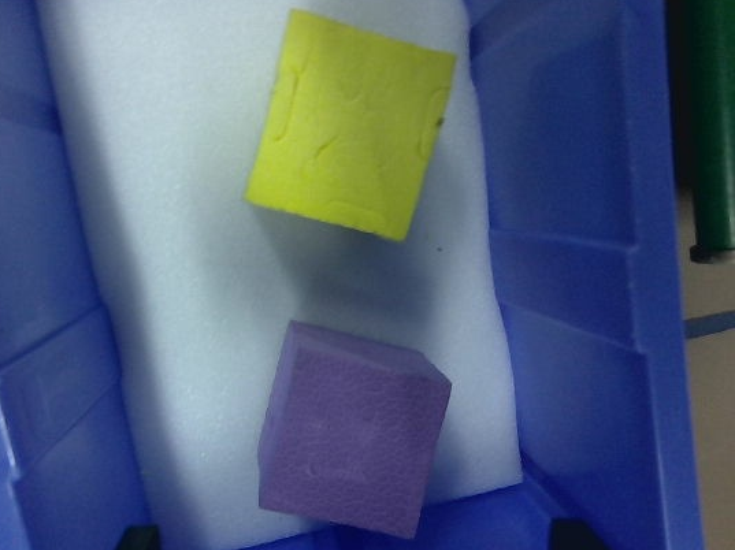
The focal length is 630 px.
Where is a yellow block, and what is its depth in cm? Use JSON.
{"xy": [352, 125], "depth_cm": 21.0}
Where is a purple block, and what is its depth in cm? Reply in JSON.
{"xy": [352, 445], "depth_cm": 22.8}
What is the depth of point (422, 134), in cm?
21.1
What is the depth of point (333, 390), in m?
0.225
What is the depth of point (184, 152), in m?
0.269
